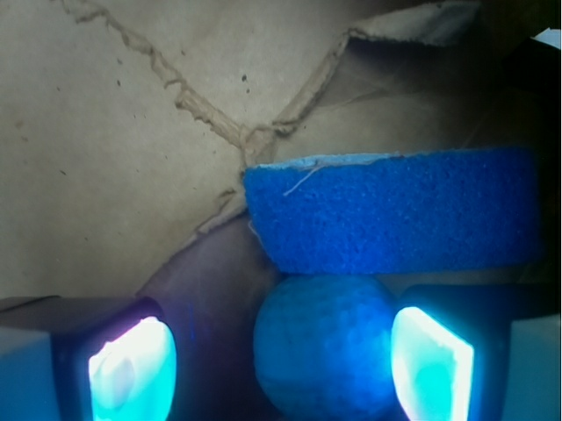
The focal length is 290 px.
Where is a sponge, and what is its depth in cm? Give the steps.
Location: (448, 210)
Opposite edges: (252, 218), (539, 206)
Apparent size = √((539 − 252)² + (218 − 206)²) = 287 px
Actual size ≈ 6.9 cm
Distance = focal length × actual size / apparent size = 290 × 6.9 / 287 = 7.0 cm
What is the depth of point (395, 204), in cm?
6.6
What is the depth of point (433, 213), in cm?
6.5
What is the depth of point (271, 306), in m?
0.074
